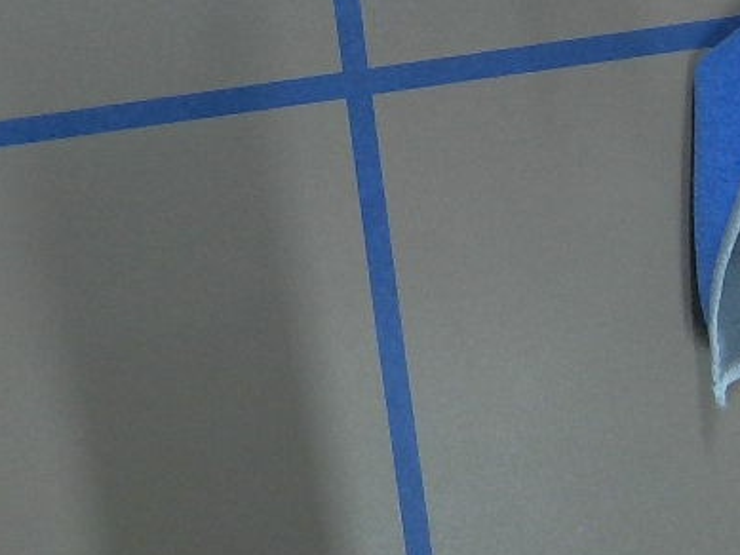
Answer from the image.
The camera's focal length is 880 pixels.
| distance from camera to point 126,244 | 34.6 centimeters |
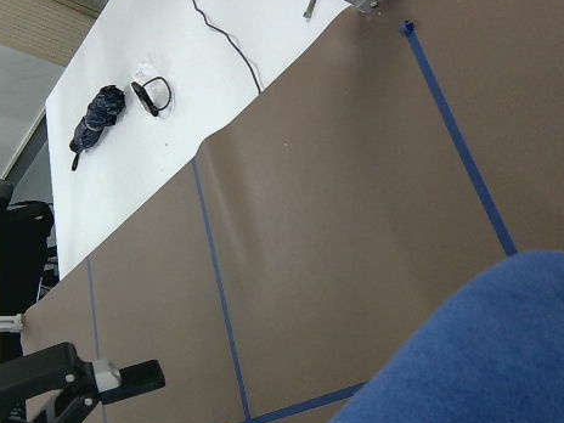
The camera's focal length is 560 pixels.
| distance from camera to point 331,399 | 63.3 centimeters |
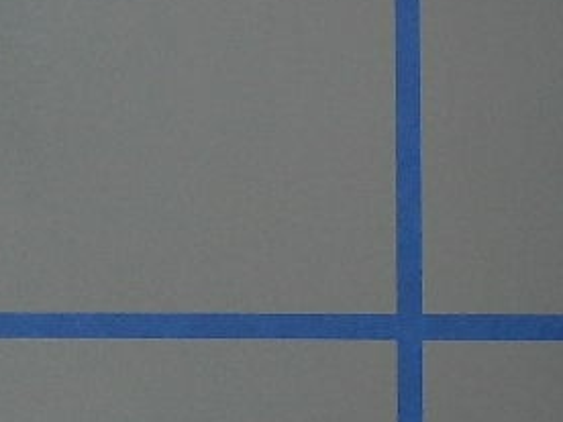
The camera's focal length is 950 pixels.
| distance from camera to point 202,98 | 38.8 centimeters |
